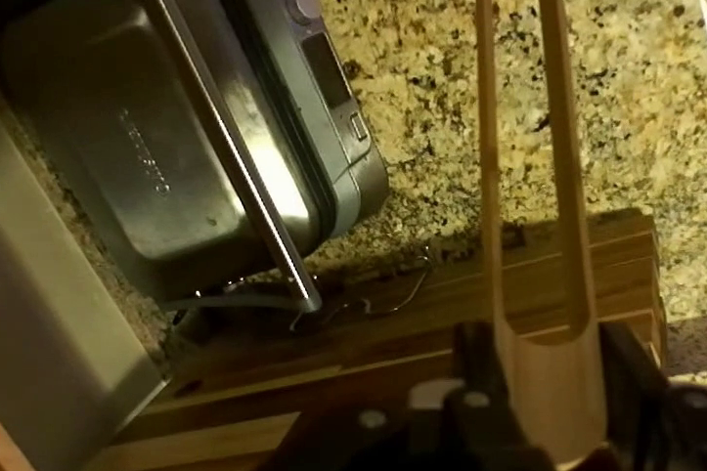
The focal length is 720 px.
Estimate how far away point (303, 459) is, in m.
0.109
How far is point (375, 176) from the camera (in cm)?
71.5
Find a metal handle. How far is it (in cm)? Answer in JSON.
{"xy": [215, 117], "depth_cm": 55.3}
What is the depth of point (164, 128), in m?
0.613
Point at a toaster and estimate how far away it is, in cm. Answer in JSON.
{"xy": [220, 176], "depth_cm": 61.7}
